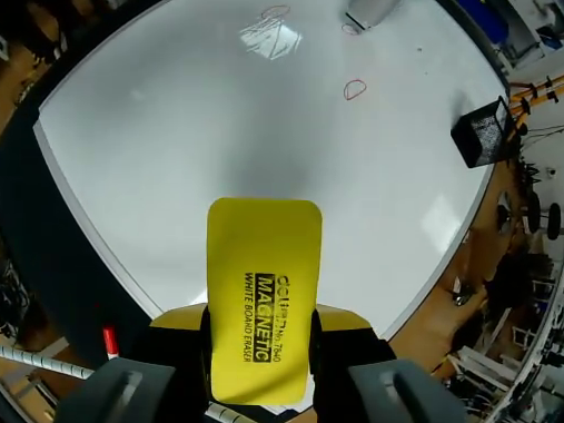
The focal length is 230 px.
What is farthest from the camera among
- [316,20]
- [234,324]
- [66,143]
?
[316,20]

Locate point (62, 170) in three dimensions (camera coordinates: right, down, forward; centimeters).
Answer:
(-27.3, -5.0, 19.5)

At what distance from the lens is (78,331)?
19.4cm

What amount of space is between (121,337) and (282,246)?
265 mm

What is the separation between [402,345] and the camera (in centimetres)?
114.2

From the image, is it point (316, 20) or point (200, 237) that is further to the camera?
point (316, 20)

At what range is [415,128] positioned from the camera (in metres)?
0.272

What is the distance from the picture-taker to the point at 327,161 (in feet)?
0.813

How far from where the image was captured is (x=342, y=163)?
0.823ft

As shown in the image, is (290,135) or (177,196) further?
(290,135)

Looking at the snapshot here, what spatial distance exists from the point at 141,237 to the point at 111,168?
0.087m

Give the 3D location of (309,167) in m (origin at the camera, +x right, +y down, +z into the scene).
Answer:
(0.030, -0.046, 0.244)

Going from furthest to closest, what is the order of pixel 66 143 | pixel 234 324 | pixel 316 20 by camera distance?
pixel 316 20 → pixel 66 143 → pixel 234 324

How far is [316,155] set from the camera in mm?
246

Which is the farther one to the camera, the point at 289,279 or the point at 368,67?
the point at 368,67

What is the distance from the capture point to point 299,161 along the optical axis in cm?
24.3

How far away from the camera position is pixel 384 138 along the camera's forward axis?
0.262 metres

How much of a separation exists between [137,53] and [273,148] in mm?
229

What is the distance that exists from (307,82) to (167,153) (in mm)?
179

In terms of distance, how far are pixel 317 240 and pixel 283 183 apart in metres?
0.148

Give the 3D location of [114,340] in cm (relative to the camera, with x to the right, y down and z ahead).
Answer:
(-20.1, 16.2, 20.1)

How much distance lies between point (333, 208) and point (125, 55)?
1.104 ft

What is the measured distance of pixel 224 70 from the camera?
232 millimetres
